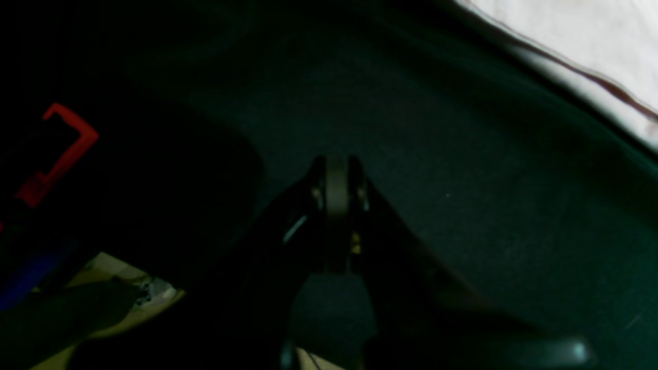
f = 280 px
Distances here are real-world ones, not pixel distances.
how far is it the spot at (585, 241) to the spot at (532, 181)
46mm
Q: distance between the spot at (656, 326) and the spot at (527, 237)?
93mm
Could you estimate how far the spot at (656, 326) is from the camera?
158mm
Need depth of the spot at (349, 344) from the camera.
157mm
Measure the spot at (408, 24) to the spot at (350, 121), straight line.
68mm
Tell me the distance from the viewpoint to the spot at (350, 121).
162mm
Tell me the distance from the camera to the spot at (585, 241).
159mm
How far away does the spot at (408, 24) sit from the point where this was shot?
164mm
